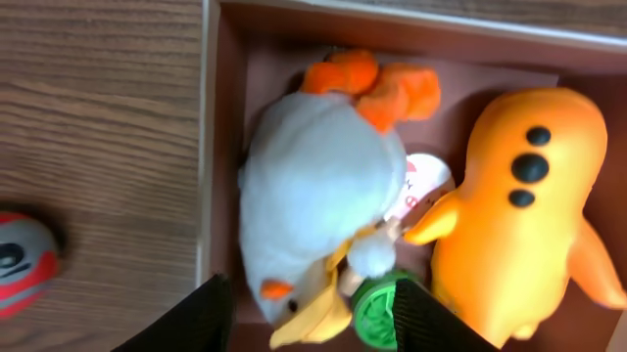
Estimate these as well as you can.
Cutting away the image from the bottom up, is the orange toy at pixel column 519, row 243 gone before the green round toy at pixel column 373, row 297?
[A] no
[B] yes
A
If my eyes are on the green round toy at pixel column 373, row 297 and I'm where the camera is, should I glance right or left to spot the orange toy at pixel column 519, row 243?
[A] left
[B] right
B
Does moving the orange toy at pixel column 519, row 243 to the image centre require increasing its x-coordinate?
[A] no
[B] yes
A
Suppose the wrist-camera picture is spun 180 degrees. Of the green round toy at pixel column 373, row 297 or the orange toy at pixel column 519, row 243, which ends up closer to the image's top?
[A] the orange toy
[B] the green round toy
B
